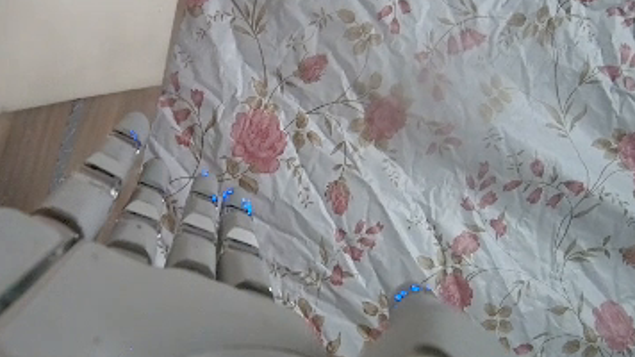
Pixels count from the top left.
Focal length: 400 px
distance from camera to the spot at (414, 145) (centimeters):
59
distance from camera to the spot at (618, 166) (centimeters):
66
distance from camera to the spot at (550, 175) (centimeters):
62
